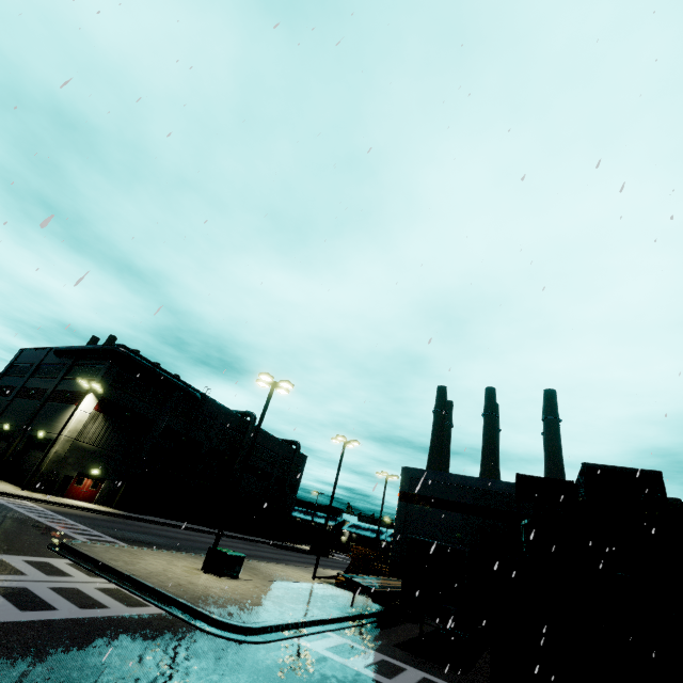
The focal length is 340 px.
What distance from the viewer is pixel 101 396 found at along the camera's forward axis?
34719mm

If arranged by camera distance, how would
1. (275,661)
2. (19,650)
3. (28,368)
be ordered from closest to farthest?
(19,650), (275,661), (28,368)

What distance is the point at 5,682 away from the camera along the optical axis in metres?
5.30

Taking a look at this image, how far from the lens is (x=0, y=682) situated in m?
5.27

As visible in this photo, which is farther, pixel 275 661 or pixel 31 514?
pixel 31 514

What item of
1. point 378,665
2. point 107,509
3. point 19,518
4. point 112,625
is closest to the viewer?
point 112,625

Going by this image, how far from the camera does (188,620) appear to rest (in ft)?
32.5

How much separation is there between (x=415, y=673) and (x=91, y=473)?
116ft

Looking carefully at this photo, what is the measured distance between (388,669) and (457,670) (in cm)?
400

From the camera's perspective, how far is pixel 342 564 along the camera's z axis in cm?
5162

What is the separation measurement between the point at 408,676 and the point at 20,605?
10818mm

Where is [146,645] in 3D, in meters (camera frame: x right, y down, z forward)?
(-4.47, 6.97, 7.84)

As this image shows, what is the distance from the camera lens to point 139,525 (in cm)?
2959

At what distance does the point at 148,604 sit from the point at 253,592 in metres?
5.41

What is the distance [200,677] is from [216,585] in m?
8.11

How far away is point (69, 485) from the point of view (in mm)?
32094

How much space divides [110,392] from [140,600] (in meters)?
30.5

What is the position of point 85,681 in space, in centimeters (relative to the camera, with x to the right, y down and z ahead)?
(-440, 585, 588)

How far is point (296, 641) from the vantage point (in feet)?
35.8

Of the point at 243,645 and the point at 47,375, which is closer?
the point at 243,645

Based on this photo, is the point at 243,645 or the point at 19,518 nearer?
the point at 243,645

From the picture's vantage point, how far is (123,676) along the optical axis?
20.8 ft

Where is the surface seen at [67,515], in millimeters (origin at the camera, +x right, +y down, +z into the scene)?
(-19075, 12159, 23797)
